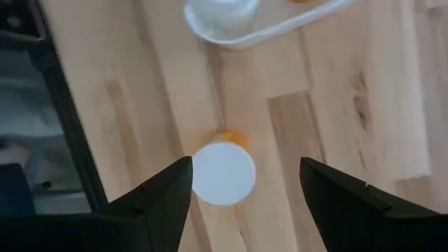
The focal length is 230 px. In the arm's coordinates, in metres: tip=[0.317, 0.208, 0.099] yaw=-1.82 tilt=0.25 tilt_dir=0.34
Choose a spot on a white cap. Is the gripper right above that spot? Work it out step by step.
White cap: pixel (225, 176)
Spot straight below the gripper: (255, 130)
Error right in the image ≈ -0.018 m
Error up in the image ≈ -0.020 m
Image right, in the arm's axes = (cos(yaw), sin(yaw)) = (cos(-1.82), sin(-1.82)) = (-0.247, -0.969)
Image up, in the arm's axes = (-sin(yaw), cos(yaw)) = (0.969, -0.247)
Move = error right × image right + error up × image up = -0.018 × (-0.247, -0.969) + (-0.020) × (0.969, -0.247) = (-0.015, 0.022) m
Target = tip + move = (0.317, 0.208) + (-0.015, 0.022) = (0.302, 0.230) m
Length of the move = √((-0.015)² + 0.022²) = 0.027 m
Lined up (within 0.02 m)? 0.027 ≥ 0.02, so no
